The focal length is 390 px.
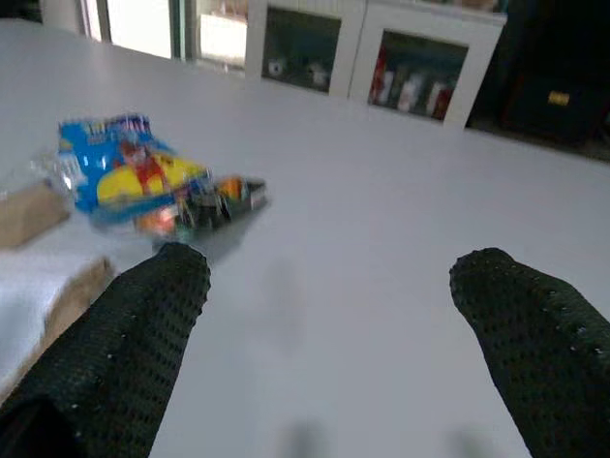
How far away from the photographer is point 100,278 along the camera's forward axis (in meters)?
0.237

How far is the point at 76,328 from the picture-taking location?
0.214ft

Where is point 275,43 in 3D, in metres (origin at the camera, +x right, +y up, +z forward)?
(-0.085, 0.531, 1.120)

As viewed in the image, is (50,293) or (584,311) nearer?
(584,311)

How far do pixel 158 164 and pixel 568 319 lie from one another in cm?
32.7

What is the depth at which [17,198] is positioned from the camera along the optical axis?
283 millimetres

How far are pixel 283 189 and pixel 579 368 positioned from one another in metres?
0.333

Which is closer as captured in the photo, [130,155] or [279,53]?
[130,155]

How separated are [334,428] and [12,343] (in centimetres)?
16.0

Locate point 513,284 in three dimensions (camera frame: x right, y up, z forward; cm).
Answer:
(4.3, -1.1, 8.1)

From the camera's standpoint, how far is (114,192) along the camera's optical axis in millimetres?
307

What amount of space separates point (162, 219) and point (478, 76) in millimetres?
952

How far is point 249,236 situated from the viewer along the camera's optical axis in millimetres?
308

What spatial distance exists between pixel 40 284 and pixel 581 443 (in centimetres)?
24.7

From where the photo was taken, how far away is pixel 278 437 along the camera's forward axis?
0.604 feet

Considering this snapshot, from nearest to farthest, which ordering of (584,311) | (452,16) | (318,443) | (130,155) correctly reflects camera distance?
(584,311), (318,443), (130,155), (452,16)

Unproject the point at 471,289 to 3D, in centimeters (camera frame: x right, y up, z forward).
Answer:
(4.1, -1.5, 9.8)

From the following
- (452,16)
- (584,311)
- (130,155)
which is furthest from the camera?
(452,16)

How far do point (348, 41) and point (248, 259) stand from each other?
36.83 inches

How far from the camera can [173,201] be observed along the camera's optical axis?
29.6cm

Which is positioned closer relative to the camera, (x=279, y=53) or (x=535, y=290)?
(x=535, y=290)

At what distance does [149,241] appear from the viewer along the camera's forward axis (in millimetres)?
283

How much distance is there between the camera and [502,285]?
8.5 cm
